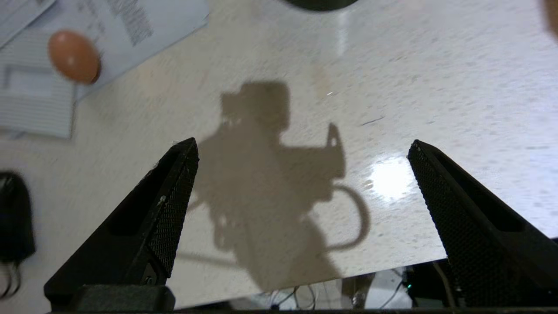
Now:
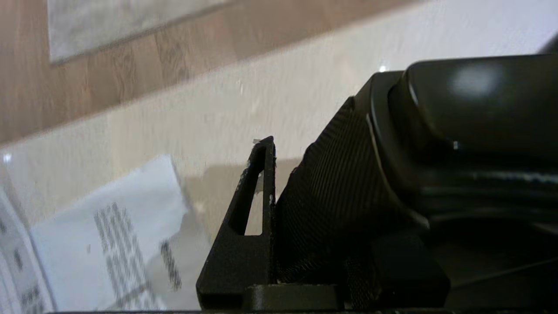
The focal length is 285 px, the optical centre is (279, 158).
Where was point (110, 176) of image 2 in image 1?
out of view
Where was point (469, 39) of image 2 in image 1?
out of view
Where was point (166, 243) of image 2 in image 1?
out of view
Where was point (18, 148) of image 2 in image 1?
out of view
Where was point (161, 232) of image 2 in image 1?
out of view
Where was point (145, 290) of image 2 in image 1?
out of view
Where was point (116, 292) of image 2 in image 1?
out of view
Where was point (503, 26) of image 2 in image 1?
out of view
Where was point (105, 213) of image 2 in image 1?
out of view
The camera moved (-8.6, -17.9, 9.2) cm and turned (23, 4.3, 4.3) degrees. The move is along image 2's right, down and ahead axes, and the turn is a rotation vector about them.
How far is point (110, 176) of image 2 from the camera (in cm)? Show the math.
In image 1: out of view, so can't triangulate
Depth by eye ~ 32.4 cm
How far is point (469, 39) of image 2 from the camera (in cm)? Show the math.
In image 1: out of view, so can't triangulate
Depth by eye ~ 31.1 cm
